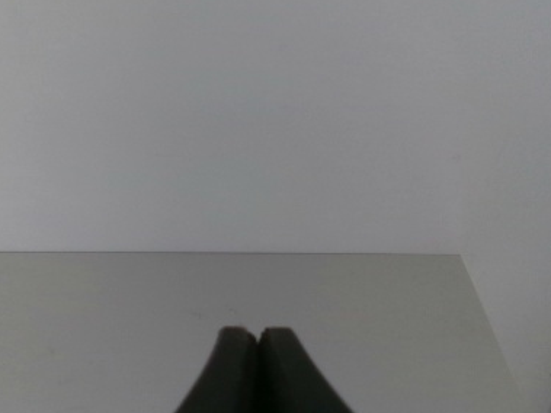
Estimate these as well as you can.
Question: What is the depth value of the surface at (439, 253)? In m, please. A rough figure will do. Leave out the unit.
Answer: 0.68

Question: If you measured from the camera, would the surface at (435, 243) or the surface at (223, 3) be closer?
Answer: surface at (223, 3)

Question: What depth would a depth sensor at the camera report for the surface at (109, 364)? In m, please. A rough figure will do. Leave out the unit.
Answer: 0.54

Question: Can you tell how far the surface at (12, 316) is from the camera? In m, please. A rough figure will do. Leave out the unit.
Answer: 0.58

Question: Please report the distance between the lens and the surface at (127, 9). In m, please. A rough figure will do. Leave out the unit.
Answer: 0.53

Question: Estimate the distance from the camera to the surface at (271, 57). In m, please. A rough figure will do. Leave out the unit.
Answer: 0.56

